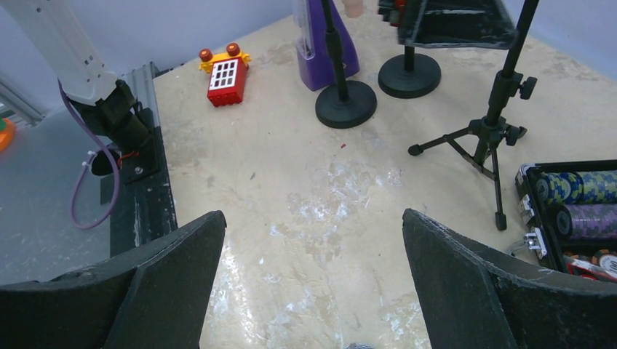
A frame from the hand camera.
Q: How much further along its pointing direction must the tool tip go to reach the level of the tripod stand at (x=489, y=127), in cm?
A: About 20.8 cm
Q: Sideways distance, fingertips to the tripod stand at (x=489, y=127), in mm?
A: 204 mm right
